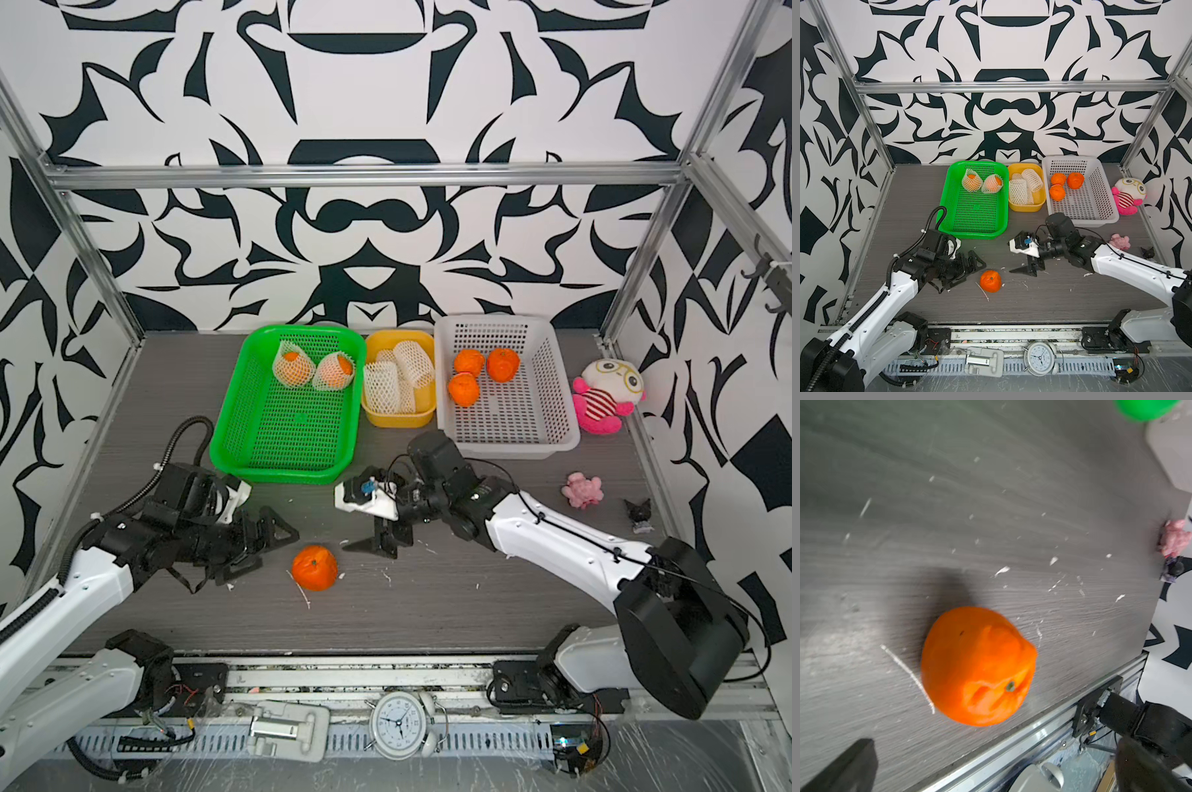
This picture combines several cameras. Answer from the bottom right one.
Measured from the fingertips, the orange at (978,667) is 48 millimeters away.
